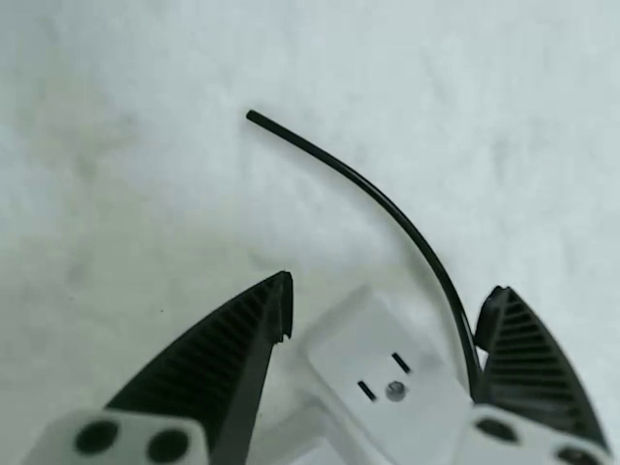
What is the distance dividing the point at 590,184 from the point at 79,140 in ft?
0.55

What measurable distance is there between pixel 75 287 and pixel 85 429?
0.09m

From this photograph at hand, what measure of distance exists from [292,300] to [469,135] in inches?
3.01

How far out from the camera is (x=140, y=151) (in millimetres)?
146

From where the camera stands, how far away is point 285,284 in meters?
0.12

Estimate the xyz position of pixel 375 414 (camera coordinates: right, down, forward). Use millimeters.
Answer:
(16, 52, 125)

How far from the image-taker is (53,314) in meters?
0.15

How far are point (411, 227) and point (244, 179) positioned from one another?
0.06 meters

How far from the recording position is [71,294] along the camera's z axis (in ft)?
0.49

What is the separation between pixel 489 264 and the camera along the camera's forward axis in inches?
5.53

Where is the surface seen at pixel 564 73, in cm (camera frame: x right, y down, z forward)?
(7.7, -5.0, 13.7)

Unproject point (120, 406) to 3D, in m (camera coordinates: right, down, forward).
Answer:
(-0.036, 0.031, 0.079)

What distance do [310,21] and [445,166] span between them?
0.208 ft

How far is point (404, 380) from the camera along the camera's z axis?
0.12m

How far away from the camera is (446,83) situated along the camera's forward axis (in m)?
0.14

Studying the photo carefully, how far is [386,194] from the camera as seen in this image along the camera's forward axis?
0.14 m

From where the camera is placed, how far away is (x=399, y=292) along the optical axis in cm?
14.3

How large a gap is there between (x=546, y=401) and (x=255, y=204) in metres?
0.10
